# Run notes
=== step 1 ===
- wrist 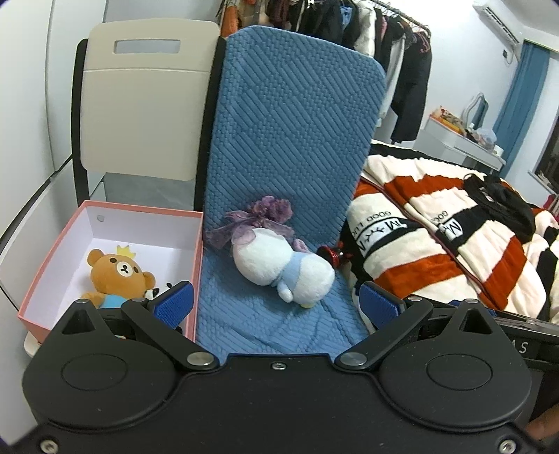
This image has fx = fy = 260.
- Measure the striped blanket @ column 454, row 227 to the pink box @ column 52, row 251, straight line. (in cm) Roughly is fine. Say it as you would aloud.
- one hundred three centimetres
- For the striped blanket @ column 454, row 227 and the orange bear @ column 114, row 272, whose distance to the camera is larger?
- the striped blanket
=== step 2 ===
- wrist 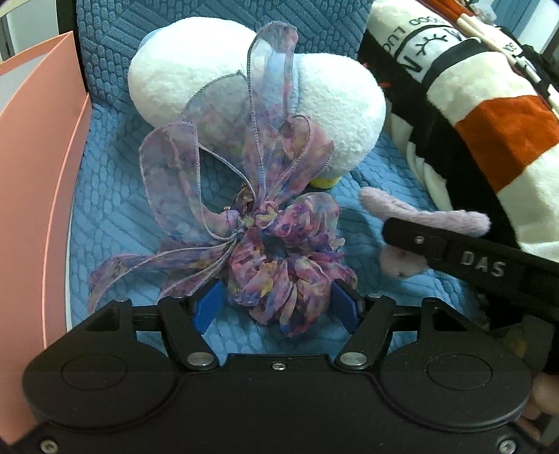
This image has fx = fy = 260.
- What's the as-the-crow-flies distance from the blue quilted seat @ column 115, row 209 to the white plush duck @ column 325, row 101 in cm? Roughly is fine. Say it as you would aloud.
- twenty centimetres
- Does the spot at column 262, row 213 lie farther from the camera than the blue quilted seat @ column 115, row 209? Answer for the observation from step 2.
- no
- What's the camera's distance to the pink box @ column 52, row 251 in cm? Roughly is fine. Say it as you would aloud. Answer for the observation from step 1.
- thirty-nine centimetres
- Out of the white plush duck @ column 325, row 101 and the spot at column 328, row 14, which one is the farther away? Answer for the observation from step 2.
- the spot at column 328, row 14
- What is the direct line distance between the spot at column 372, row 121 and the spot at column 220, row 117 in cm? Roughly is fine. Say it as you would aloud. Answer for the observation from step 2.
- twelve centimetres
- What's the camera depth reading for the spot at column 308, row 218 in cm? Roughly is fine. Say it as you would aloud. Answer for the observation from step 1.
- sixty-nine centimetres
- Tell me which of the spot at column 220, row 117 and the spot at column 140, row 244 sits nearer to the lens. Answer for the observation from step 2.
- the spot at column 220, row 117
